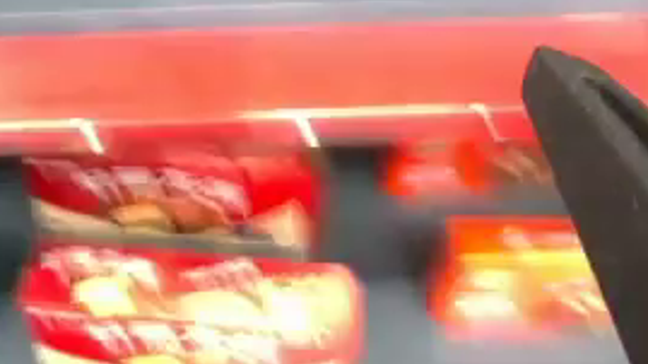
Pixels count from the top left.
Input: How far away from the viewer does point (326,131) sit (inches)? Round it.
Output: 14 in.
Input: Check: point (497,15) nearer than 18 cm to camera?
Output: No.
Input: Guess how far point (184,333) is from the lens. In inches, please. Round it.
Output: 23 in.
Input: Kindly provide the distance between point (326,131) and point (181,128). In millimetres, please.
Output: 64 mm.
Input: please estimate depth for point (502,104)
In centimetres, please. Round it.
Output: 37 cm.
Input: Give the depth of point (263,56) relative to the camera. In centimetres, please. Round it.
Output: 32 cm.
